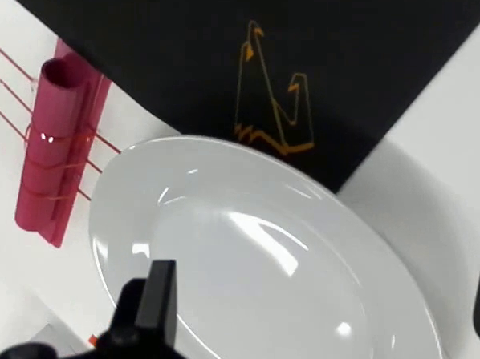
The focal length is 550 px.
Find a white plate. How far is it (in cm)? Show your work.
Position in the image: (304, 308)
Opposite edges: (92, 198), (441, 352)
Span in the image = √((441 − 92)² + (352 − 198)²) = 381 px
Physical span ≈ 22.4 cm
Distance from the camera = focal length × physical span ÷ span in the image = 550 × 22.4 ÷ 381 = 32.3 cm
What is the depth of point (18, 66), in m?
0.37
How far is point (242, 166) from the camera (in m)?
0.28
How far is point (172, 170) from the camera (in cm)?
31.8
